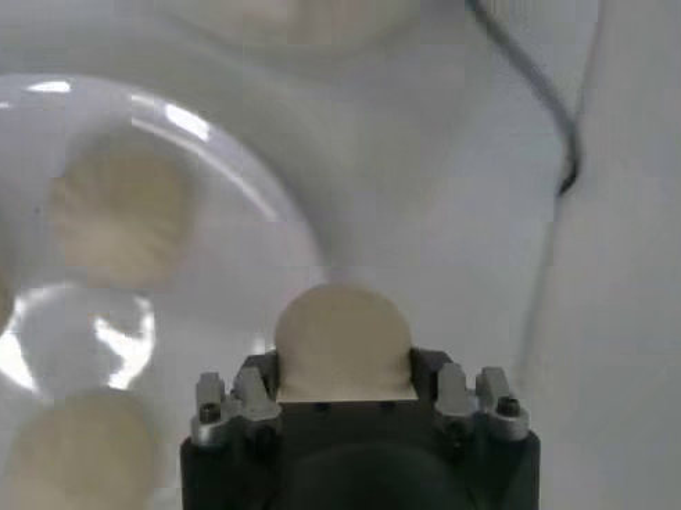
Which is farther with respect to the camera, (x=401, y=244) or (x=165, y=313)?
(x=401, y=244)

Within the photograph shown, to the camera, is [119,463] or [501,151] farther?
[501,151]

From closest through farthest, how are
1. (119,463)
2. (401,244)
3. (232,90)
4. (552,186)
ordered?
(119,463) < (232,90) < (401,244) < (552,186)

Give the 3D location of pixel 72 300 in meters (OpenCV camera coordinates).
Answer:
(-0.166, 0.028, 0.279)

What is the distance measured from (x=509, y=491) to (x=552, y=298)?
0.304 meters

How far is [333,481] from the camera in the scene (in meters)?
0.124

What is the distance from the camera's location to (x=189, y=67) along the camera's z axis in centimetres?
30.7

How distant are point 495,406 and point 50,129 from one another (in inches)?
10.98

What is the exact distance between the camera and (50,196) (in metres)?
0.273

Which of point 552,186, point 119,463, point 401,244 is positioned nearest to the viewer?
point 119,463

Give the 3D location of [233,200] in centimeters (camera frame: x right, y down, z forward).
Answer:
(-7.1, -3.6, 30.3)

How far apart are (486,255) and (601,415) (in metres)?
0.189

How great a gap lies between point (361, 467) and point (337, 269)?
215mm

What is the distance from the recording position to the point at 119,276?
0.287 meters

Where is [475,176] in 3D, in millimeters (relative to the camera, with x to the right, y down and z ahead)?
(111, -64, 377)

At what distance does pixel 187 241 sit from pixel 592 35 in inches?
15.85

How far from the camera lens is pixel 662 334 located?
17.31 inches

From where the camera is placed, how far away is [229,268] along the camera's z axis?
0.308 m

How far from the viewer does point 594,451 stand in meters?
0.407

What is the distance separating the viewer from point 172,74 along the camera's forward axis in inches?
11.94

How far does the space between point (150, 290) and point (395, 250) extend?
0.178 meters

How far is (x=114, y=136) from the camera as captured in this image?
278 mm

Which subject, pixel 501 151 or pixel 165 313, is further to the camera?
pixel 501 151
